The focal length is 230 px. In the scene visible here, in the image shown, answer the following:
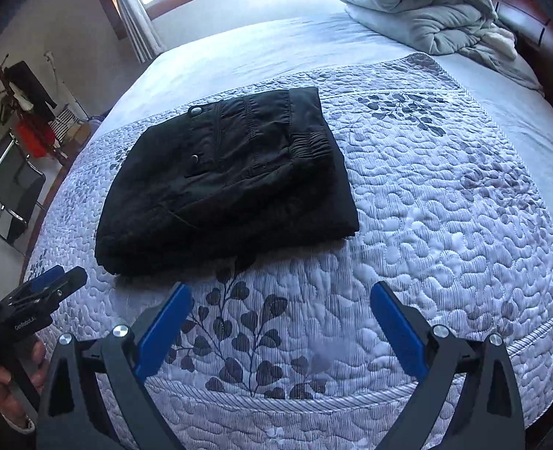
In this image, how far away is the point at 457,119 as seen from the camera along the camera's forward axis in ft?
0.92

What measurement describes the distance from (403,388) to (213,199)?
0.25m

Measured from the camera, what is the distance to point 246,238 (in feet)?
0.72

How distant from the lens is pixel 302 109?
0.726 feet

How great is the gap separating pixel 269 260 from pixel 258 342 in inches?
3.24

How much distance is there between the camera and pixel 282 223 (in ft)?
0.69

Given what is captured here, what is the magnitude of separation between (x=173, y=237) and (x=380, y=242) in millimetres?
213

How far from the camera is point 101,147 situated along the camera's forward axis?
56.4 centimetres

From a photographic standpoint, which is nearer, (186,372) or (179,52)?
(186,372)

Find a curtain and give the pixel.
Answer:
(133, 21)

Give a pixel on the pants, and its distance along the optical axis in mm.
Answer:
(225, 187), 204 mm

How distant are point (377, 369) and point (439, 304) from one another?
0.09 metres

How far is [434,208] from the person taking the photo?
0.720 ft

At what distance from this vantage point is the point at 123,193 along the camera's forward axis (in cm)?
25.2

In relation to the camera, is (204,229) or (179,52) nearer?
(204,229)

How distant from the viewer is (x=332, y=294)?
0.20 meters

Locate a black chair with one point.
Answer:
(14,187)

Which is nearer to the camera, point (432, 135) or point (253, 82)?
point (432, 135)

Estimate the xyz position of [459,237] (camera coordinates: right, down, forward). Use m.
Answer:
(0.205, 0.012, 0.196)

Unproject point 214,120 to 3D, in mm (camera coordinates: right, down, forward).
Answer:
(-75, -125, 248)
